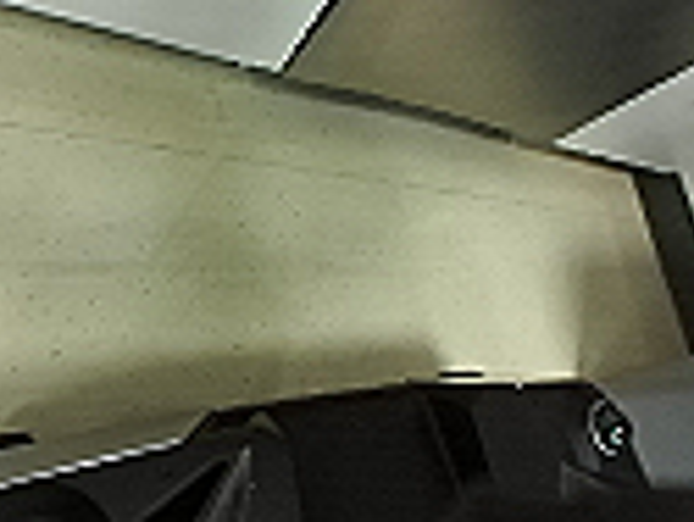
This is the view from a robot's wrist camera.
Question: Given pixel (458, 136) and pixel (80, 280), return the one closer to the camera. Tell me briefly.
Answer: Between pixel (458, 136) and pixel (80, 280), the lens is nearest to pixel (80, 280).

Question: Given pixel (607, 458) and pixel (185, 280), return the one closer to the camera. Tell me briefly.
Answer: Between pixel (607, 458) and pixel (185, 280), the lens is nearest to pixel (607, 458).

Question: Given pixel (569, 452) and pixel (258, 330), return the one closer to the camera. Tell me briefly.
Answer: Between pixel (569, 452) and pixel (258, 330), the lens is nearest to pixel (569, 452).

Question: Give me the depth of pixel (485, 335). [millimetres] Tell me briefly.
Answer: Pixel (485, 335) has a depth from the camera of 953 mm.

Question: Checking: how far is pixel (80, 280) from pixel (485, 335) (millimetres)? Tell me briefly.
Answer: Measured point to point, pixel (80, 280) and pixel (485, 335) are 690 mm apart.

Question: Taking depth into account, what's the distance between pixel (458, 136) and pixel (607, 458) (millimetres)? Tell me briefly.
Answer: The estimated distance from pixel (607, 458) to pixel (458, 136) is 742 mm.

